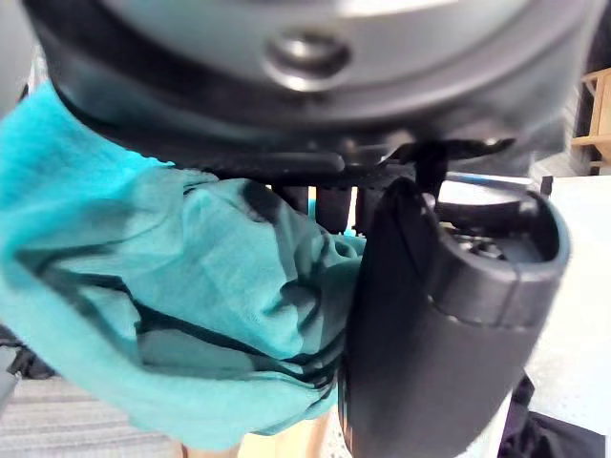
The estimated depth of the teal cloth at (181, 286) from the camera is 68 mm.
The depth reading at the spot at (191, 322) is 70 mm.
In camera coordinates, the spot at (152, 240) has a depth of 64 mm.
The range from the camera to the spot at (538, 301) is 43 mm.
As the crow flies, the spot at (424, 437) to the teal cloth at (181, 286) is 63 mm.
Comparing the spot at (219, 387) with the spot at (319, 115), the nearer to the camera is the spot at (319, 115).
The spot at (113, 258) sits 62 mm from the camera.
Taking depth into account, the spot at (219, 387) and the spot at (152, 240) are 39 mm apart.
